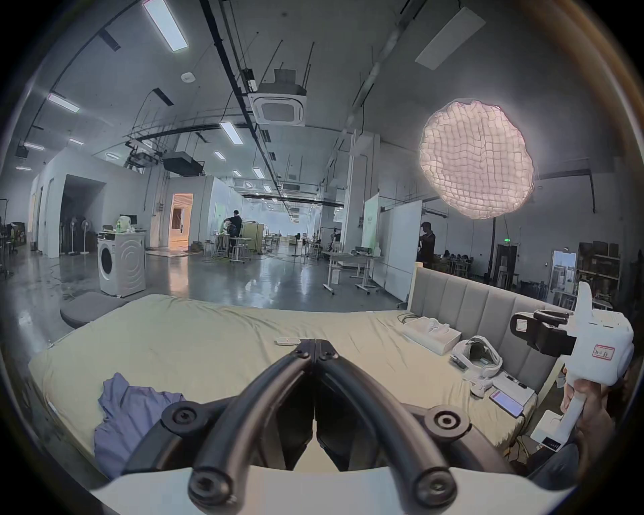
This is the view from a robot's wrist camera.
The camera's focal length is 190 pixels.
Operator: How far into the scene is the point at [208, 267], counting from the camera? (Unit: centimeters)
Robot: Somewhere near 431.1 cm.
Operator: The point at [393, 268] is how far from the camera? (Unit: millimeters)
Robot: The point at [393, 268] sits about 3628 mm away.
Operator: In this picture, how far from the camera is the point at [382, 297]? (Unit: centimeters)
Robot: Estimated at 350.9 cm.
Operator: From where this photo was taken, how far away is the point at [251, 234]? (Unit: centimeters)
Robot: Roughly 676.5 cm.
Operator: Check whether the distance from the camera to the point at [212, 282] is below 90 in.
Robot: no
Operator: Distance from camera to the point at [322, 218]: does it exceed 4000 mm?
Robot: yes
